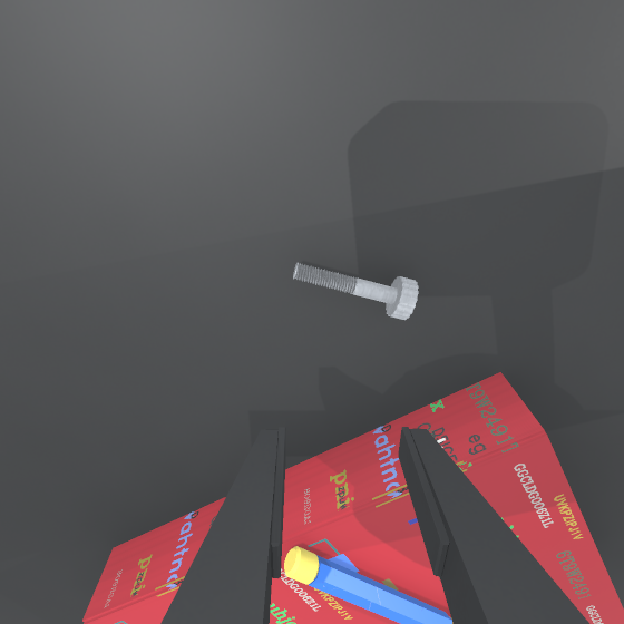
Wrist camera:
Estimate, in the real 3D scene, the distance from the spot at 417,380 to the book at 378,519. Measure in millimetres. 46
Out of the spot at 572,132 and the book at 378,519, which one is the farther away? book at 378,519
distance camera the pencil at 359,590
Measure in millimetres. 133
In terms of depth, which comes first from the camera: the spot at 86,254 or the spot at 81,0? spot at 81,0
